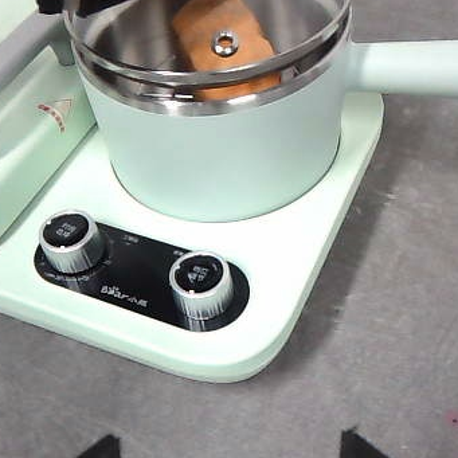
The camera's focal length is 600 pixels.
The planar move that aligns the end effector with the orange-brown potato at (214,34) is 0.01 metres left and 0.09 metres up.
Projected onto the approach axis, the distance from the fingertips to the steamer at (230,141) comes to 0.22 metres.
The approach-axis offset between the TCP and the orange-brown potato at (214,34) is 0.26 metres.
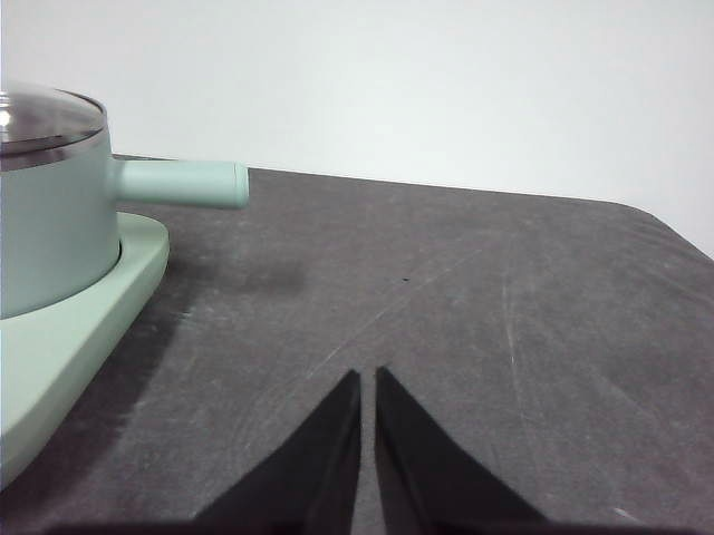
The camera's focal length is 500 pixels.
The planar move that aligns the end effector with the steamer at (50,212) is 0.17 metres left and 0.00 metres up.
Projected onto the approach axis, the distance from the fingertips to the steamer at (50,212) comes to 0.15 metres.
